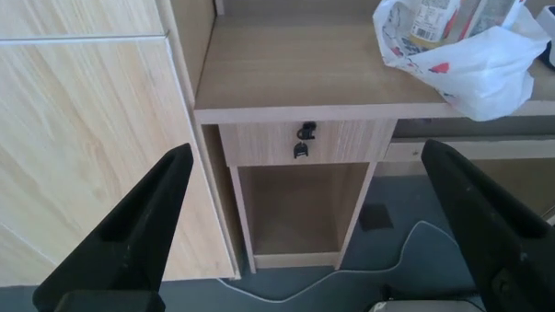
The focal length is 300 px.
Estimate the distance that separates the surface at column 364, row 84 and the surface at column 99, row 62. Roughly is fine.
Around 0.38 m.
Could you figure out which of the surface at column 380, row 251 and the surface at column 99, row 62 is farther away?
The surface at column 380, row 251.
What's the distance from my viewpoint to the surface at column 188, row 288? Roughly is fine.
Around 0.94 m.
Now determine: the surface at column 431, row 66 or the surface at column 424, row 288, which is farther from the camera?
The surface at column 424, row 288.
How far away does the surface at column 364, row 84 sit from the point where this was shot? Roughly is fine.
Around 0.50 m.
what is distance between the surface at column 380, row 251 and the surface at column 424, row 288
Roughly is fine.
Around 0.17 m.
